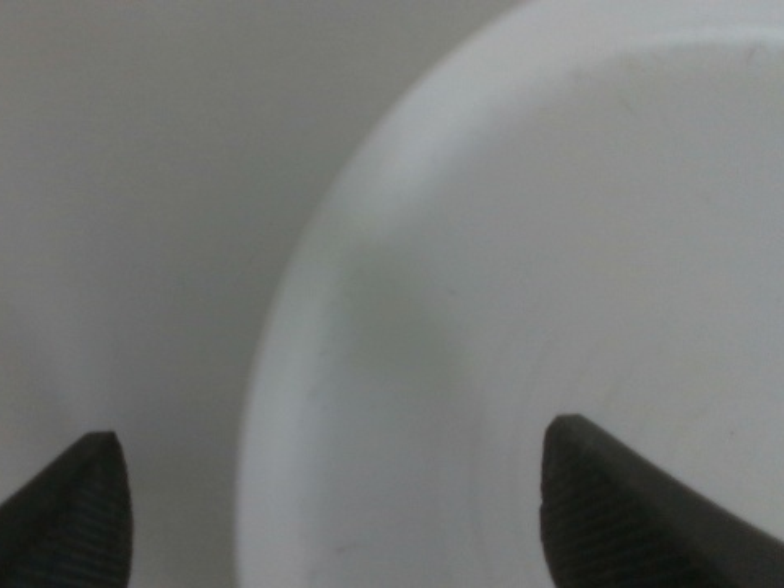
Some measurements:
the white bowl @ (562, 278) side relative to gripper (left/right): Right.
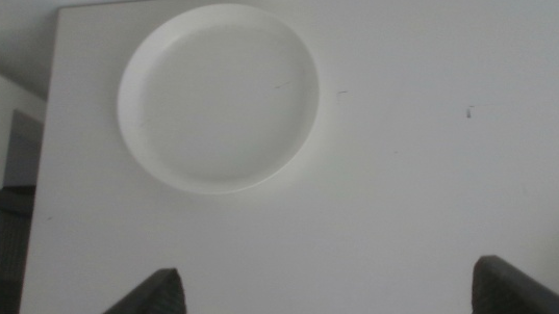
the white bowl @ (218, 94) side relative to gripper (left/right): Left.
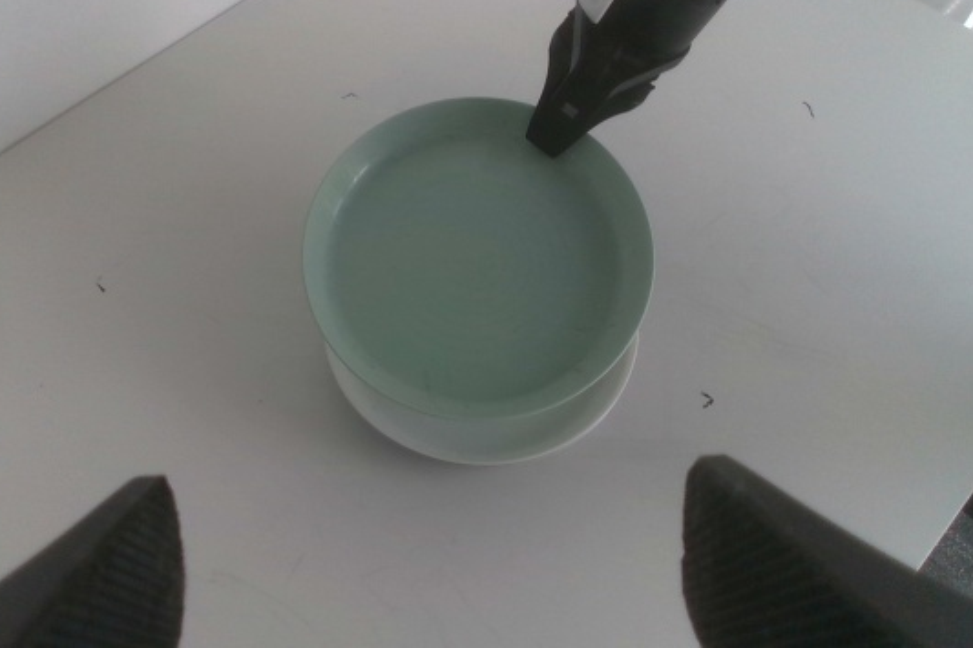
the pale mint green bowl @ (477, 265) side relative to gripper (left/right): Right.
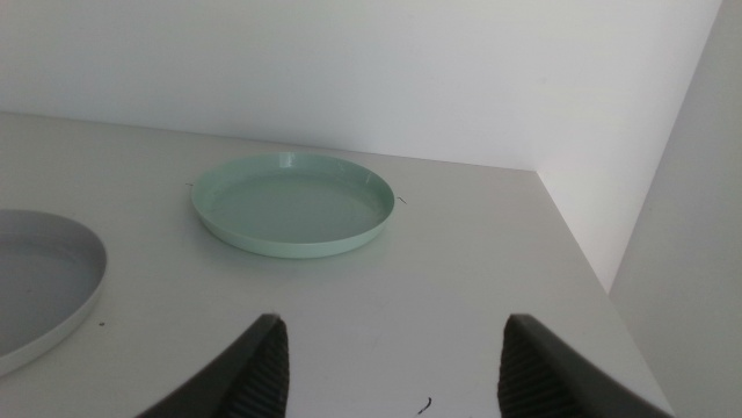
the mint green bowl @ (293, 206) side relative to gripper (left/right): Left.
